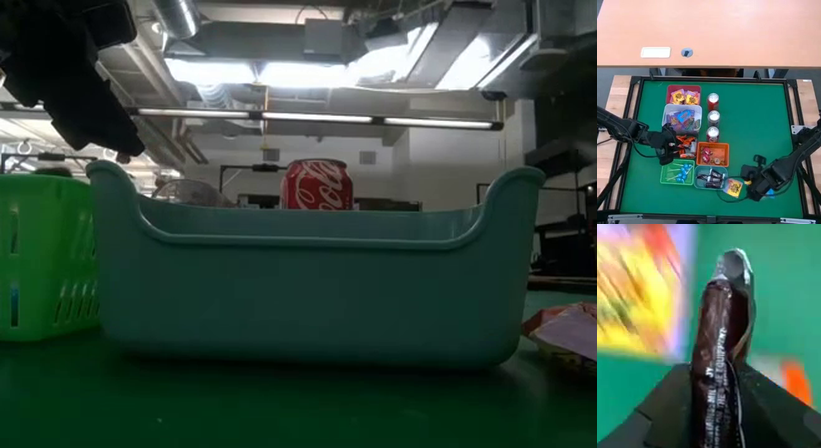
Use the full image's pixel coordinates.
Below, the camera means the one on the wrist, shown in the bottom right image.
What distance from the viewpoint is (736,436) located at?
0.299 feet

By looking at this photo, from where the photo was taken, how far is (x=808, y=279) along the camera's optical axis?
19.7 cm

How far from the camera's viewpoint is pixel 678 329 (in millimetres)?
195

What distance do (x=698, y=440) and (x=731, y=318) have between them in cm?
3.4

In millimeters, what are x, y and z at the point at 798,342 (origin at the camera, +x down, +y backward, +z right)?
(3, -199, 48)

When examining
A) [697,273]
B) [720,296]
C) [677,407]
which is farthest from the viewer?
[697,273]

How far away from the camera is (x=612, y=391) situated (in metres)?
0.20

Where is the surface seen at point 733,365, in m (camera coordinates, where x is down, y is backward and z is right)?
(0.008, -0.098, 0.006)

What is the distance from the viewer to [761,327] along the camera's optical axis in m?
0.20

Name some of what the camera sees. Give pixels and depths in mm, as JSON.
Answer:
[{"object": "dark brown wrapped candy", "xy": [716, 333], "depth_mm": 99}, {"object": "yellow candy packet", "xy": [616, 277], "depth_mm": 191}, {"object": "small orange candy", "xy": [798, 380], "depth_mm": 191}]

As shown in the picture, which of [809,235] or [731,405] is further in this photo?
[809,235]

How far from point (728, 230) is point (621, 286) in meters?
0.07

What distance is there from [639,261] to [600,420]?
9.2 centimetres

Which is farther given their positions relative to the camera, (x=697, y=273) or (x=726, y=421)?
(x=697, y=273)

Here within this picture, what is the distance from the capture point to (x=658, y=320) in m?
0.19

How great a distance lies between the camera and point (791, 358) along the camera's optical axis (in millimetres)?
200

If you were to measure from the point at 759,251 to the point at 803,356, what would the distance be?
0.202 ft

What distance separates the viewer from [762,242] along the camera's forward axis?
0.638 ft
